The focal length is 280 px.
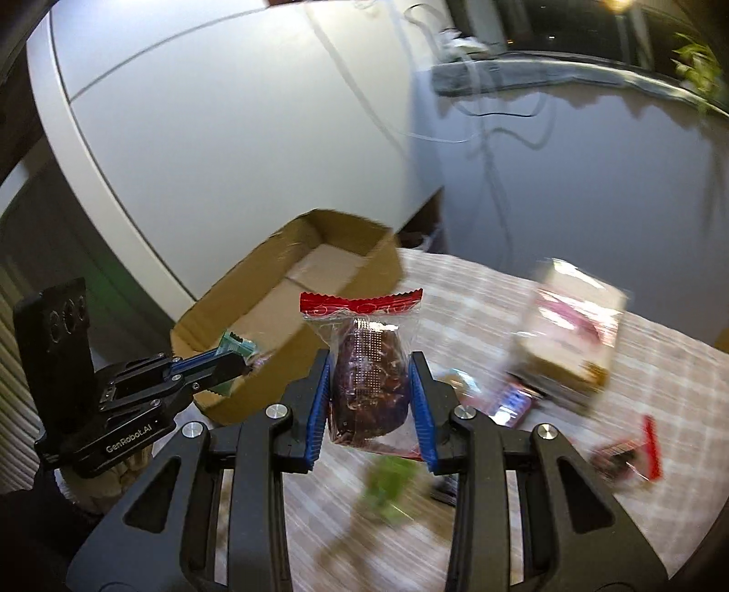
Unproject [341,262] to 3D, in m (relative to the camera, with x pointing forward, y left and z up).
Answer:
(0.367, 0.034, 0.034)

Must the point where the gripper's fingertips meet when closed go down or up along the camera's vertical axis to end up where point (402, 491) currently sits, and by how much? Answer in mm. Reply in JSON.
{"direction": "down", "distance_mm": 109}

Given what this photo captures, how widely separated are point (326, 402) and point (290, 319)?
242 millimetres

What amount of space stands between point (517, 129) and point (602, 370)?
53.1cm

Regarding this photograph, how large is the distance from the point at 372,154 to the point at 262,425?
518mm

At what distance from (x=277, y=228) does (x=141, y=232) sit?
0.666 ft

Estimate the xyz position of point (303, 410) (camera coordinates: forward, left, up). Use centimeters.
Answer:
(7.9, 1.9, -3.7)

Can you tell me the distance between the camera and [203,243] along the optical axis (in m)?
0.319

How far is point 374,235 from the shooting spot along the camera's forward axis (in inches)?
12.31

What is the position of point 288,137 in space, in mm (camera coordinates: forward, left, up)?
(362, 116, 224)

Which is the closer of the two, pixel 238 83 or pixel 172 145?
pixel 172 145

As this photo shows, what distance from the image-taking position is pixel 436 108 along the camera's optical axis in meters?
0.546

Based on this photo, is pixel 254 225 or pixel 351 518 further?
pixel 254 225

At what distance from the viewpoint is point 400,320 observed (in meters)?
0.110

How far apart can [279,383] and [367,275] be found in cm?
12.7

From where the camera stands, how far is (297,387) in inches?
3.54

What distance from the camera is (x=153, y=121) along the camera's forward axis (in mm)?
214

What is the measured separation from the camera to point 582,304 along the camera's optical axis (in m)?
0.178

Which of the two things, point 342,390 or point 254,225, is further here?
point 254,225

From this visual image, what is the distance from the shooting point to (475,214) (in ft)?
2.297

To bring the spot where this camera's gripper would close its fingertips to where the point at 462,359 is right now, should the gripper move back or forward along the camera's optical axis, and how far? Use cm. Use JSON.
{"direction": "forward", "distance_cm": 9.5}

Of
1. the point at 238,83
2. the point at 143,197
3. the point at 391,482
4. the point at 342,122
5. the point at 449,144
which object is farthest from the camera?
the point at 449,144

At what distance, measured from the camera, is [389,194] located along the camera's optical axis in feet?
1.862

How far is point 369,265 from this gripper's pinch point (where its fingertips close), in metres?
0.144

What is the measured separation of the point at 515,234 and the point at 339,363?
2.286ft

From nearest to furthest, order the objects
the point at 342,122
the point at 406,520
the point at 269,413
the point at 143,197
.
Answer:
the point at 269,413 → the point at 406,520 → the point at 143,197 → the point at 342,122

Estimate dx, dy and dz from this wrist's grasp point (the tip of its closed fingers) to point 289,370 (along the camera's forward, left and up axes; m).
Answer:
(0.104, 0.069, -0.035)
